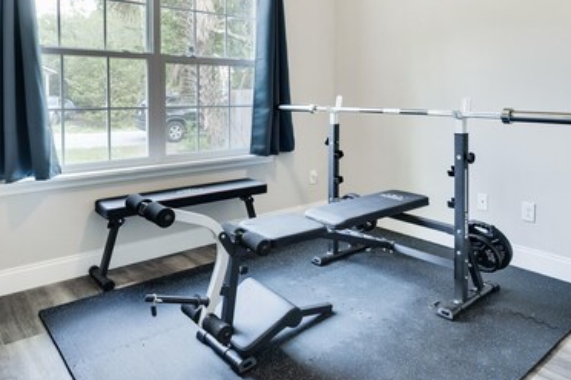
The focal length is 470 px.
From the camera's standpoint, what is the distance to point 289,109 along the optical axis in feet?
10.4

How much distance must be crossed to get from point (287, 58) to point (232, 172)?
3.17ft

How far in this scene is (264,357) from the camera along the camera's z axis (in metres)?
2.04

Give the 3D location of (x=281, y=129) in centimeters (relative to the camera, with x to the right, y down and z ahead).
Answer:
(-3, -47, 355)

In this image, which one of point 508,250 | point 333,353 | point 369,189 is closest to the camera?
point 333,353

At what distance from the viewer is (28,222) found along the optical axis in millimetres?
2665

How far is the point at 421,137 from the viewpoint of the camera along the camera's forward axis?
3375mm

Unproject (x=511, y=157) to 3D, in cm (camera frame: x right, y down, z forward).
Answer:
(141, -21, 287)

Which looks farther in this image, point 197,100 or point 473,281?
point 197,100

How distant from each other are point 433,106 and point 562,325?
5.27 ft

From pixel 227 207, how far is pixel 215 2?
146 centimetres

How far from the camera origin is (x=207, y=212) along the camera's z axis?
3347 millimetres

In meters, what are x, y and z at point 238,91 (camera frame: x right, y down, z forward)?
(-0.35, -0.75, 3.48)

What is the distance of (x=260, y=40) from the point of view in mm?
3361

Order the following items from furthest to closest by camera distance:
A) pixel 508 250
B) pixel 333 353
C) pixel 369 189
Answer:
pixel 369 189
pixel 508 250
pixel 333 353

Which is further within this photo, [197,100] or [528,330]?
[197,100]

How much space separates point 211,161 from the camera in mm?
3274

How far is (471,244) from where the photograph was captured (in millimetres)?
2546

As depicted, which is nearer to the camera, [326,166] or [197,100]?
[197,100]

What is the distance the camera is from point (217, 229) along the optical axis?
2.05 m

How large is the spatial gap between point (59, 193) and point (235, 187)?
3.41 ft

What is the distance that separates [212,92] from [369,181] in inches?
57.1

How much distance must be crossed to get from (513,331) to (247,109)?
2282mm
